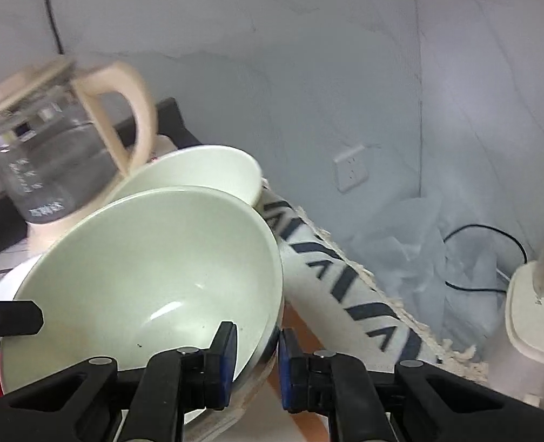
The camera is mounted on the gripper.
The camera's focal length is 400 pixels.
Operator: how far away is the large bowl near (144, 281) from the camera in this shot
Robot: 21.7 cm.
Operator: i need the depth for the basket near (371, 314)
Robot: I can't see the basket here.
